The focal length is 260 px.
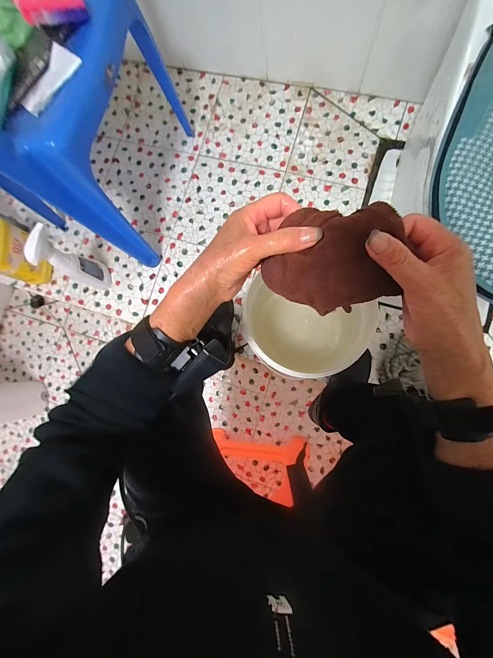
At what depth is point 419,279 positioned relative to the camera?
193mm

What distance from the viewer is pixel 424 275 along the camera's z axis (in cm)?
19.2

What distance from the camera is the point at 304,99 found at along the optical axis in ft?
2.750

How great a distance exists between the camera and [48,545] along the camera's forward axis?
19.1 cm

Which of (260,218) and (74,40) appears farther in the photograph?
(74,40)

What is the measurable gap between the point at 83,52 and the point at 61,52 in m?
0.041

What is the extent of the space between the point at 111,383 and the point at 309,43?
1.063 metres

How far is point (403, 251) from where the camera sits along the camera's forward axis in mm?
193

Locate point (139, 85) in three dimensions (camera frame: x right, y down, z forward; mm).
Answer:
(-384, -872, 932)

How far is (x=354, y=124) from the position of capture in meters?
0.820

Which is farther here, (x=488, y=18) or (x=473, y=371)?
(x=488, y=18)

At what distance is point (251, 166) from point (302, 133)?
18.9cm

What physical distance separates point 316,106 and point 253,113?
20.3 cm

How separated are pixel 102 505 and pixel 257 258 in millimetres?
270

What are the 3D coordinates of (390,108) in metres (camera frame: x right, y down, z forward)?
(0.444, -0.680, 0.802)

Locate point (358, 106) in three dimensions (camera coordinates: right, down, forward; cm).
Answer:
(35.2, -69.7, 81.6)

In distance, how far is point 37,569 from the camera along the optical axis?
18.1 cm

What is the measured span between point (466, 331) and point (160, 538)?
1.190 ft

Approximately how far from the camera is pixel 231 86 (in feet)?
2.884

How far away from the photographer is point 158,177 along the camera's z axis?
2.901 feet

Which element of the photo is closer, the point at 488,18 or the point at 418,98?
the point at 488,18

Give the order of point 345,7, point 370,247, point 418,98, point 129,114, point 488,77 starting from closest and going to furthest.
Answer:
point 370,247 < point 488,77 < point 345,7 < point 418,98 < point 129,114

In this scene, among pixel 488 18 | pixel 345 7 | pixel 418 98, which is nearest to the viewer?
pixel 488 18
